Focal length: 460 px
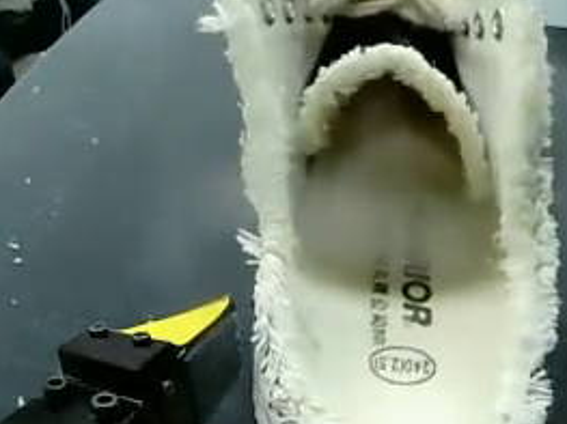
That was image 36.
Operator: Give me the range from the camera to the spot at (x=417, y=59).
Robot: It's 4.5 inches away.
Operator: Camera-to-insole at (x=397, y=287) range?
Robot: Depth: 4.5 inches.
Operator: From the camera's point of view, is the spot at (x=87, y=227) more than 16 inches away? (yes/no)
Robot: No.
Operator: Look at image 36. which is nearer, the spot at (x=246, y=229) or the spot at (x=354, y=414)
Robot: The spot at (x=354, y=414), by the look of it.
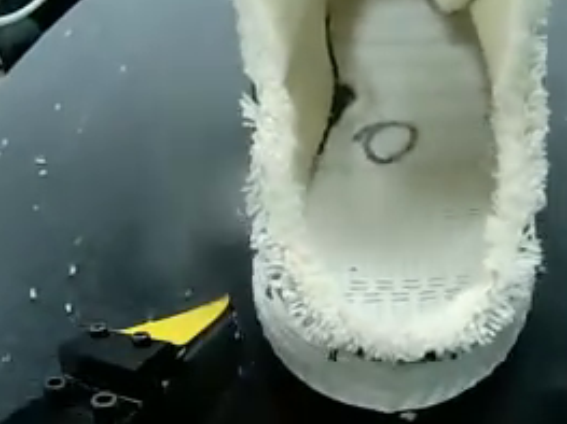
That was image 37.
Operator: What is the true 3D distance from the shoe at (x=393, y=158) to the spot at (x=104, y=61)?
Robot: Roughly 7.9 inches in a straight line.
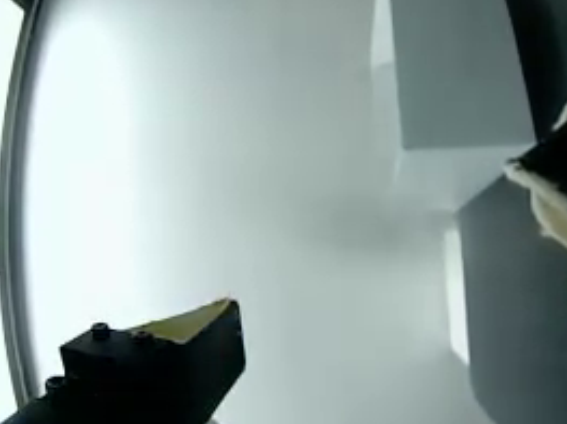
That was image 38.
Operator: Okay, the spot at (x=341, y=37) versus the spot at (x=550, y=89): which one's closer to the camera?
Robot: Pretty sure it's the spot at (x=550, y=89).
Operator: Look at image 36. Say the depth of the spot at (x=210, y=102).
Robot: The spot at (x=210, y=102) sits about 9.9 inches away.
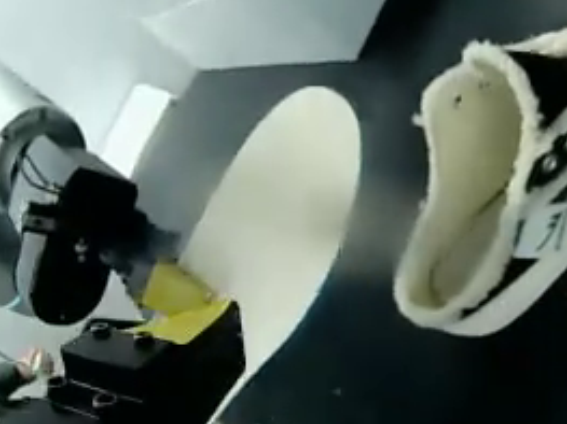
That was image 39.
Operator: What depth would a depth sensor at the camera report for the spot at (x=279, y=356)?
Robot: 15.5 inches from the camera.
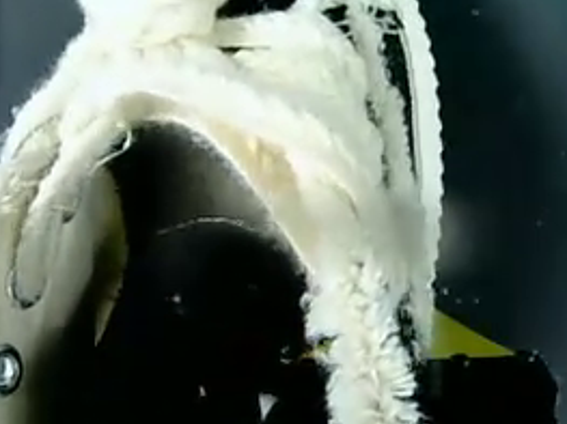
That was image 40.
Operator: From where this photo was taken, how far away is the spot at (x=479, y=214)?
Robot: Its depth is about 5.9 inches.
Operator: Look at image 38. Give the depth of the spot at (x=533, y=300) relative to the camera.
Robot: The depth is 17.5 inches.
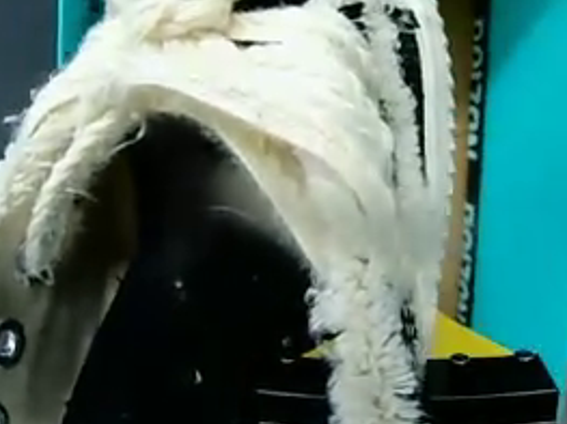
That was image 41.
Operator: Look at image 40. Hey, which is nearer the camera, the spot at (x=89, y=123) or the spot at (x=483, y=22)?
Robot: I'd say the spot at (x=89, y=123).
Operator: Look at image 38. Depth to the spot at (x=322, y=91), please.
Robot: Depth: 69.3 inches.
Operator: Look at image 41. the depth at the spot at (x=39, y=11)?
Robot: Roughly 13.4 inches from the viewpoint.
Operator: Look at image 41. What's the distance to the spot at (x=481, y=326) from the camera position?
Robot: It's roughly 14.2 inches from the lens.
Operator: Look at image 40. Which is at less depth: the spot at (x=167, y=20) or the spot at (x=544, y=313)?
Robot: I'd say the spot at (x=167, y=20).
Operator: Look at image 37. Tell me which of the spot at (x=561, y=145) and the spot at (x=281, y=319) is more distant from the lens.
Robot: The spot at (x=561, y=145) is more distant.
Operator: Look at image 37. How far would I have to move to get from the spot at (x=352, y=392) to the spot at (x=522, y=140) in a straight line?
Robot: I'd say 2.8 inches.
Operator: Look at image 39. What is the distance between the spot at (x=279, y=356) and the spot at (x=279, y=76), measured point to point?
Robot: Just about 13.4 inches.
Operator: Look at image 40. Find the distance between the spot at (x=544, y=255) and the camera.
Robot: Depth: 5.6 inches.
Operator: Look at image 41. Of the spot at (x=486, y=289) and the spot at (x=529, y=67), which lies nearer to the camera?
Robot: Looks like the spot at (x=529, y=67).
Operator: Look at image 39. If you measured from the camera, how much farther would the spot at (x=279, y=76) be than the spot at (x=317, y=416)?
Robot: About 8.7 inches.
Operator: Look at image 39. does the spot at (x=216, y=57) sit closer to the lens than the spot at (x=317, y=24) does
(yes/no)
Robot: No.
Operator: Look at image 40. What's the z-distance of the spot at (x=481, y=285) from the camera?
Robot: Close to 5.9 inches.
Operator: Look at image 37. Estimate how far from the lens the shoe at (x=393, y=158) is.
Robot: 5.9 inches from the camera.
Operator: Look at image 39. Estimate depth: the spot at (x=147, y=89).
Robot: Close to 54.1 inches.
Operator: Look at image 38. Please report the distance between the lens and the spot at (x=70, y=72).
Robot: I'd estimate 78.0 inches.
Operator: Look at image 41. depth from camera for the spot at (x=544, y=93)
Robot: It's 9.7 inches away.
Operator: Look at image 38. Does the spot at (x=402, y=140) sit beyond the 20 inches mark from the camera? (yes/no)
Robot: No.
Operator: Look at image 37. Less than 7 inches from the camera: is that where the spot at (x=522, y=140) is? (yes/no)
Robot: Yes.
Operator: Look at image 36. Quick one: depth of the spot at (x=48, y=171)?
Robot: The depth is 8.7 inches.
